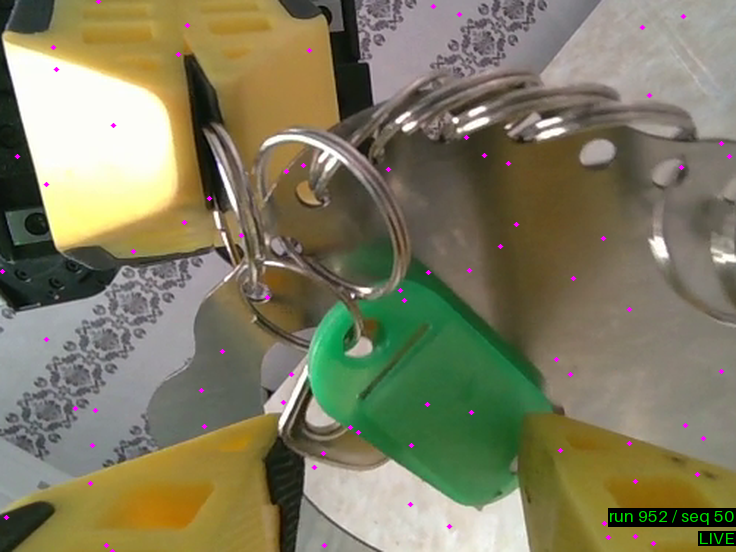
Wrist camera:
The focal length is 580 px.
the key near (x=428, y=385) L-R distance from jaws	right by 0.3 cm
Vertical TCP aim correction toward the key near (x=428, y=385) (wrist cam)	up
